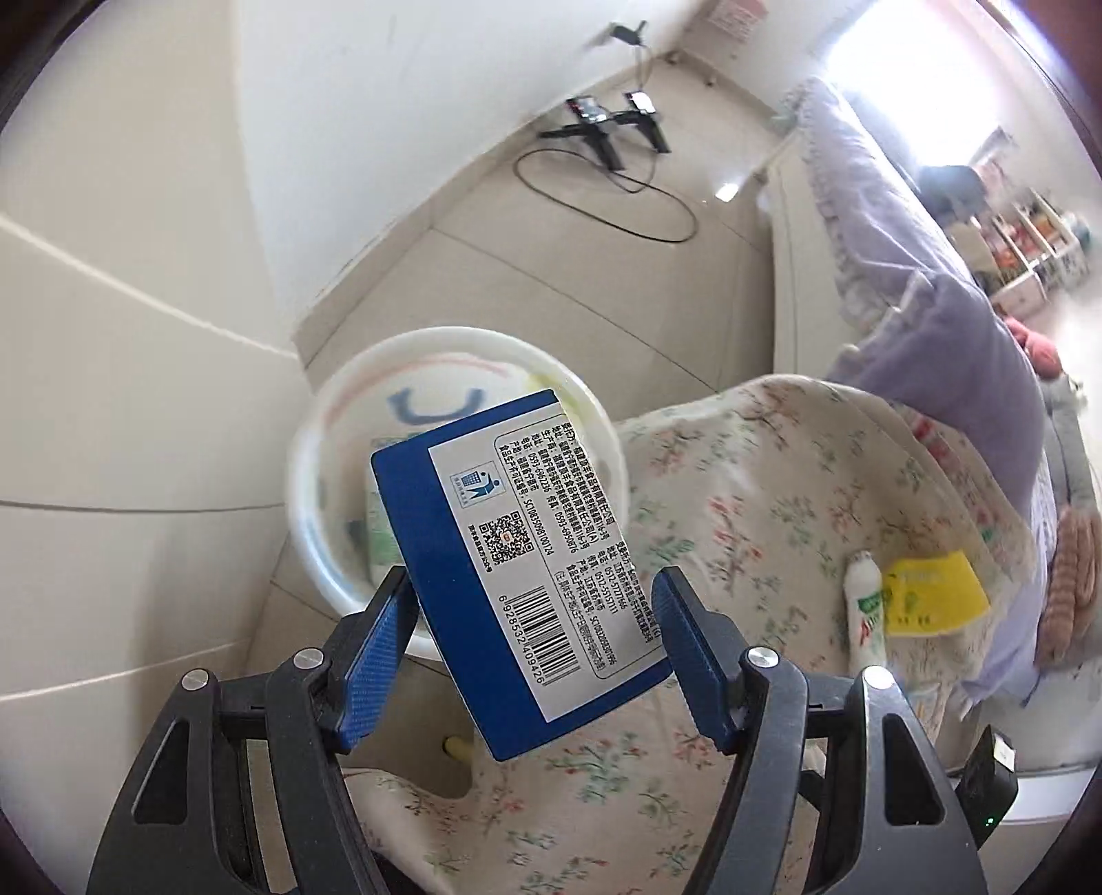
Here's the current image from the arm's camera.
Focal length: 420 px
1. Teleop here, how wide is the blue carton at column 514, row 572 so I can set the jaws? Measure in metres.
I'd put it at 0.058 metres.
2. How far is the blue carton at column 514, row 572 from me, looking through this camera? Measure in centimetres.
It's roughly 10.7 centimetres from the lens.
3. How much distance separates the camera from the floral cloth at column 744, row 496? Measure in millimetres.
Looks like 265 millimetres.
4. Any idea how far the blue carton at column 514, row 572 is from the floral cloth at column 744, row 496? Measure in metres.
They're about 0.216 metres apart.
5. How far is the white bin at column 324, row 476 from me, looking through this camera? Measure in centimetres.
It's roughly 23.8 centimetres from the lens.
